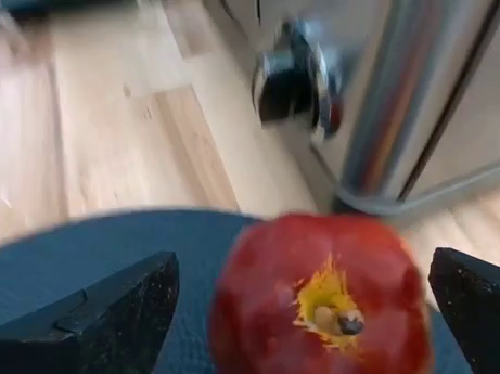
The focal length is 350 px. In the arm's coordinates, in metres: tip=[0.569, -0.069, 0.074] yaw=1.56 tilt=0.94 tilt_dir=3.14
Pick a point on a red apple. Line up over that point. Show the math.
Red apple: pixel (321, 298)
Spot straight below the gripper: (309, 257)
Offset right in the picture ≈ 0.002 m
Offset up in the picture ≈ -0.015 m
Picture right, in the arm's axes = (cos(yaw), sin(yaw)) = (cos(1.56), sin(1.56)) = (0.011, 1.000)
Picture up, in the arm's axes = (-sin(yaw), cos(yaw)) = (-1.000, 0.011)
Move = offset right × picture right + offset up × picture up = 0.002 × (0.011, 1.000) + (-0.015) × (-1.000, 0.011) = (0.015, 0.002) m
Goal = tip + move = (0.569, -0.069) + (0.015, 0.002) = (0.584, -0.067) m
Length of the move = √(0.015² + 0.002²) = 0.015 m
Lined up before moving (within 0.02 m)? 0.015 < 0.02, so yes
